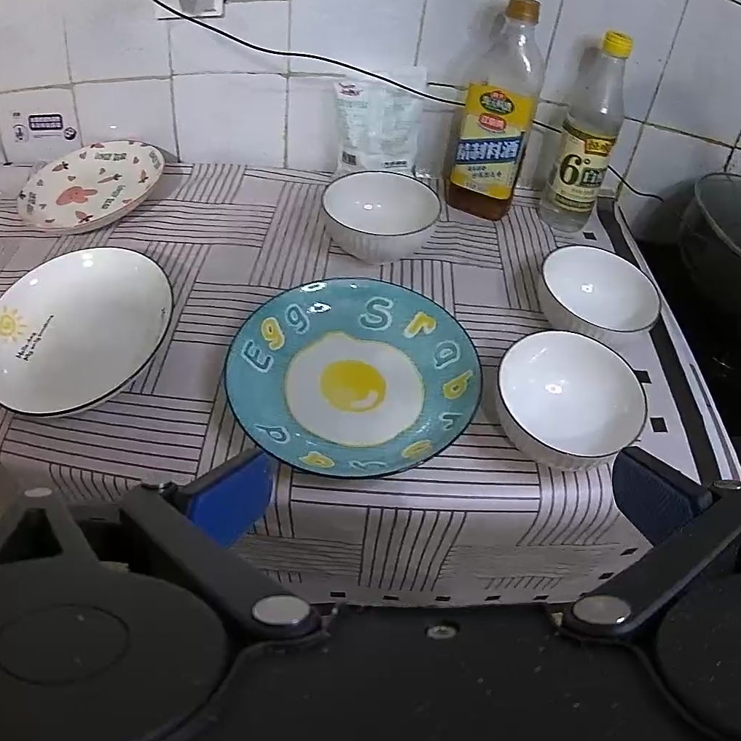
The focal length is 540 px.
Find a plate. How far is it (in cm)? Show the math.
Location: (348, 377)
Edges: (225, 378), (481, 378)
Size in the image = 481 − 225 = 256 px
Physical size ≈ 19.7 cm
Distance = focal length × physical size / size in the image = 540 × 19.7 / 256 = 41.6 cm
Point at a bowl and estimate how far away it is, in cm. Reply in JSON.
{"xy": [571, 404], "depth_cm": 43.7}
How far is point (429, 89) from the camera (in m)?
0.602
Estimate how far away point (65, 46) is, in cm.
48.9
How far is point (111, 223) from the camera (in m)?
0.527
